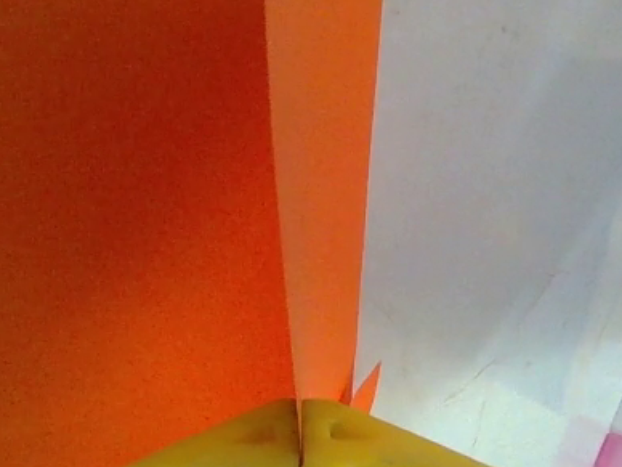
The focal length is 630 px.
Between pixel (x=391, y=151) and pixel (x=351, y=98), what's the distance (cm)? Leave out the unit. 3
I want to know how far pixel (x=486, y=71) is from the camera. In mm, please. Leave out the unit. 194
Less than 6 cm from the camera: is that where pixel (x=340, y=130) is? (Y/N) N
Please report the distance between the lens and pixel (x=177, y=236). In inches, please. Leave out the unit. 5
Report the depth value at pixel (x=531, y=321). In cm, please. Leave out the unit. 28
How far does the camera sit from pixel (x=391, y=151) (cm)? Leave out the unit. 17
